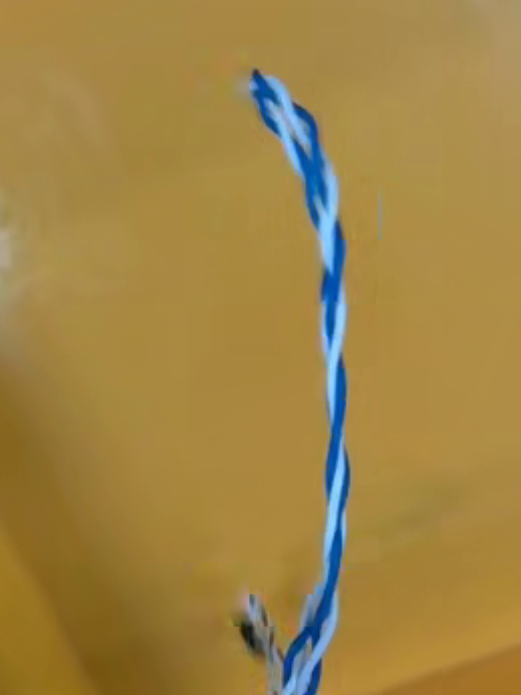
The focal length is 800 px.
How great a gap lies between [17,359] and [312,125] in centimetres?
12.0

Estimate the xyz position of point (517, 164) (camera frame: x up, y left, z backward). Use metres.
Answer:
(0.054, -0.076, -0.241)

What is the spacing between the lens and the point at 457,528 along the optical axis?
267 millimetres

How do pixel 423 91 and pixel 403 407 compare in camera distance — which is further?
pixel 403 407

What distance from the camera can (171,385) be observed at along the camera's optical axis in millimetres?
262

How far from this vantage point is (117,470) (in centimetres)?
27.0

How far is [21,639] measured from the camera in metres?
0.265

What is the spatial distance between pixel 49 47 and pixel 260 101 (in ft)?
0.208

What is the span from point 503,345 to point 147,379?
0.115m

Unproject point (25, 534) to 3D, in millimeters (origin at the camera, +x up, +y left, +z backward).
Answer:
(-67, 84, -278)

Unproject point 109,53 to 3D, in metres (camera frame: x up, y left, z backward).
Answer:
(0.085, 0.044, -0.240)

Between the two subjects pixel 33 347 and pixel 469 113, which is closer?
pixel 469 113

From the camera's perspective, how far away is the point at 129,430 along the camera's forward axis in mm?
266

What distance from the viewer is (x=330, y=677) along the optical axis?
0.930 feet

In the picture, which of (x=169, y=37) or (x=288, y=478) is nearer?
(x=169, y=37)

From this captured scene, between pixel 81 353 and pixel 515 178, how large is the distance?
146 millimetres

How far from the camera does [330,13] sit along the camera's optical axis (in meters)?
0.235

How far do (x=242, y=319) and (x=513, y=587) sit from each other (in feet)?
0.438

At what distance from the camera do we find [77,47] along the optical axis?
0.240 metres

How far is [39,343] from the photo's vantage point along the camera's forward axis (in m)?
0.261

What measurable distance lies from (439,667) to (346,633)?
1.46 inches
